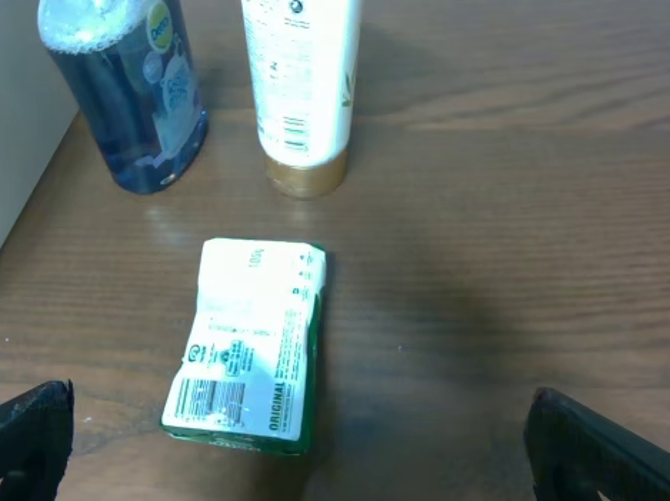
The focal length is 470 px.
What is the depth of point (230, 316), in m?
0.191
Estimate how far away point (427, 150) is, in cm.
28.2
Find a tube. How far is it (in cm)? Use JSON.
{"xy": [299, 30], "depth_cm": 18.2}
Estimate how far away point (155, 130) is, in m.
0.240
